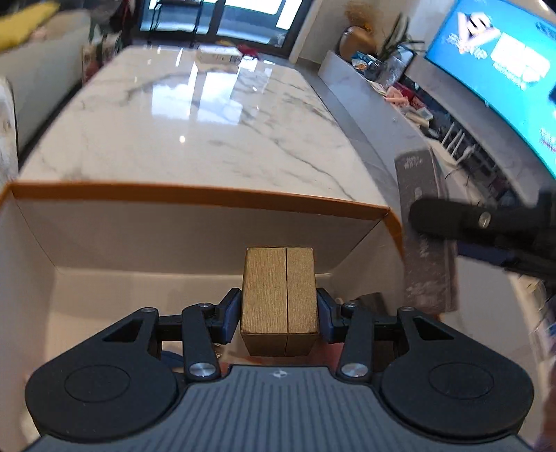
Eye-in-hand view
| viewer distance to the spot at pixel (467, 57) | 0.89 meters |
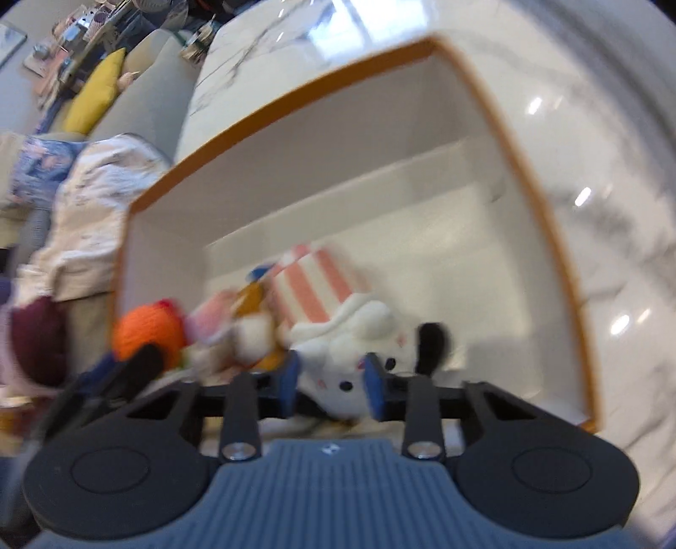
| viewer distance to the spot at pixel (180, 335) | 0.16 meters |
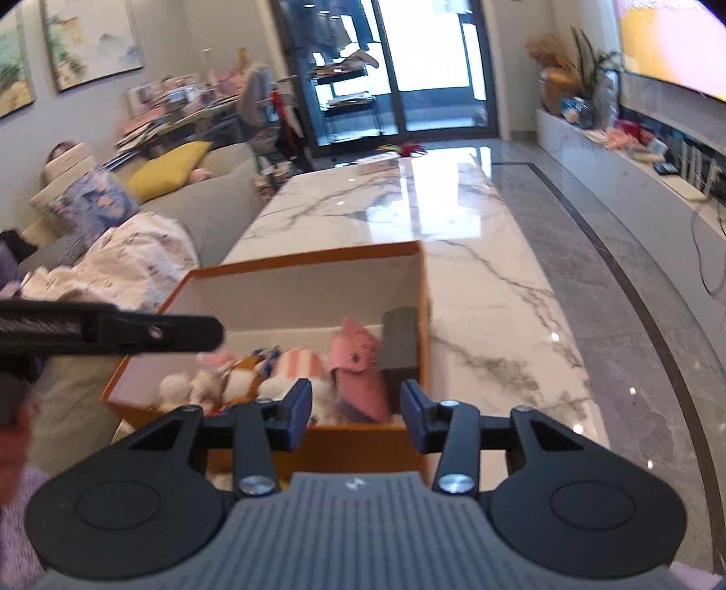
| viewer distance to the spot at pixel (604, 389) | 0.67 meters |
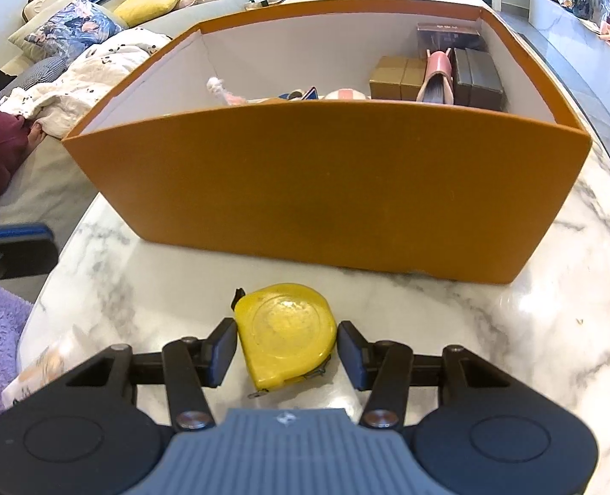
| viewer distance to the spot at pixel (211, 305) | 0.21 meters |
